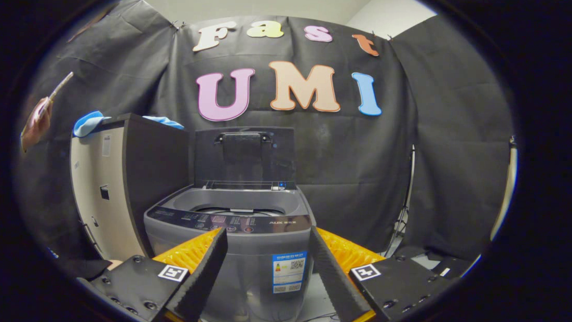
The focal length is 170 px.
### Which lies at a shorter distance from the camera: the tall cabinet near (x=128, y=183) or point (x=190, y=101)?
tall cabinet near (x=128, y=183)

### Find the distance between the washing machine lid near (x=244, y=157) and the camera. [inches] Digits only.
24.7

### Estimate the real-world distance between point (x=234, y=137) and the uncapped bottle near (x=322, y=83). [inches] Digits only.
No uncapped bottle in view

